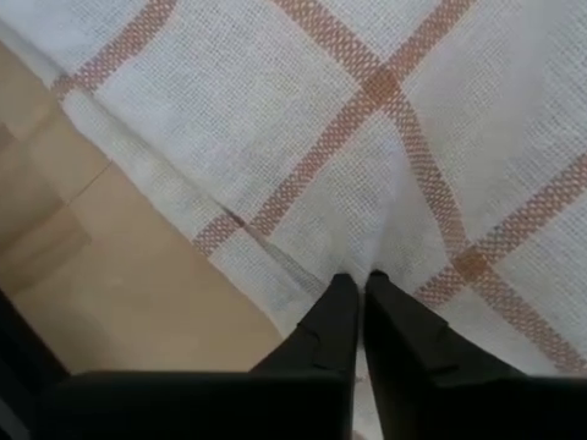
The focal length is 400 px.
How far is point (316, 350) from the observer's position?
0.064 meters

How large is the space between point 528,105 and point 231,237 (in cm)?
8.6

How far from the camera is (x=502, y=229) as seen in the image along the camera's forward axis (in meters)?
0.099

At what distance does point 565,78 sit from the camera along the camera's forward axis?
9.1 cm

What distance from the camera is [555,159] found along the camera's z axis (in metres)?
0.093

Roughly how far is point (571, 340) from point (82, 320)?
0.144 meters

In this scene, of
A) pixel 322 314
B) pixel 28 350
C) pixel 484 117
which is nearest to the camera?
pixel 322 314

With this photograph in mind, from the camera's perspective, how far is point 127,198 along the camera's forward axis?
0.120 meters

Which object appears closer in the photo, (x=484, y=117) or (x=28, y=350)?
(x=484, y=117)

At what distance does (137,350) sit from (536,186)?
124mm

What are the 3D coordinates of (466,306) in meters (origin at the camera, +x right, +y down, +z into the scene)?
(0.048, 0.024, 0.106)

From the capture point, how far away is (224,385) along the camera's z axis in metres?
0.035

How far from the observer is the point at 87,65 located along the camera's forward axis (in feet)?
0.367

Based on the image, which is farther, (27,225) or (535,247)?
(27,225)

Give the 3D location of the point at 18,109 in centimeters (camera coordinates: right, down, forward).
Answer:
(-8.1, -3.3, 12.0)

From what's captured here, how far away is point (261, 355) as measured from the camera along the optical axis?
0.122 m

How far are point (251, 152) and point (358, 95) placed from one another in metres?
0.033

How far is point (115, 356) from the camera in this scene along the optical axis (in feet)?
0.416

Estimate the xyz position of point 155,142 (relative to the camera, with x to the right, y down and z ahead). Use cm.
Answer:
(-3.9, -2.2, 11.4)

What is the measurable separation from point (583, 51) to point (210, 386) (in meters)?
0.107

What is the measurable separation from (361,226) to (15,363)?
0.111 metres

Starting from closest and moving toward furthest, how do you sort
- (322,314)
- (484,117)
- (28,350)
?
(322,314)
(484,117)
(28,350)

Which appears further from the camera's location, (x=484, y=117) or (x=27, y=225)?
(x=27, y=225)
